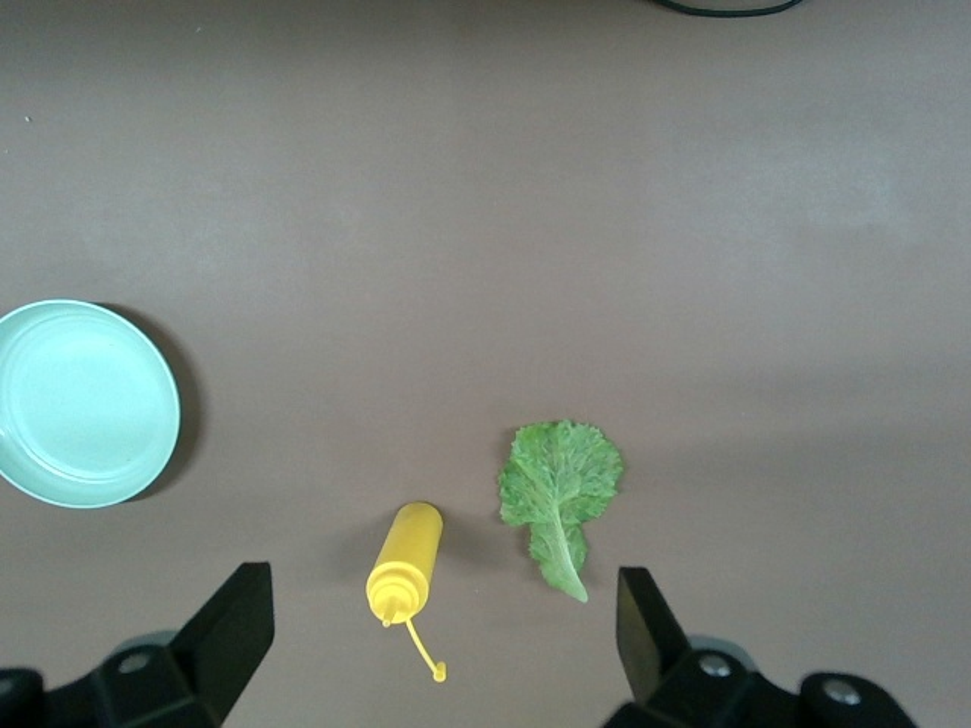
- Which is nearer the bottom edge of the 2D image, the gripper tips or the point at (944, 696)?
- The point at (944, 696)
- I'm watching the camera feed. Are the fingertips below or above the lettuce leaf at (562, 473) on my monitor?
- Below
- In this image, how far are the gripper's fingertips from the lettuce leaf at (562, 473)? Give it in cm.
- Roughly 39.7cm
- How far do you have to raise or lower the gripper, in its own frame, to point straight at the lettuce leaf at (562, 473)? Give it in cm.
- Down by 8.5cm
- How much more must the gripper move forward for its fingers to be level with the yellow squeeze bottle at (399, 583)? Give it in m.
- Roughly 0.255m
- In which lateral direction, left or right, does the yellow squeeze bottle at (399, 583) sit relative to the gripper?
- Left
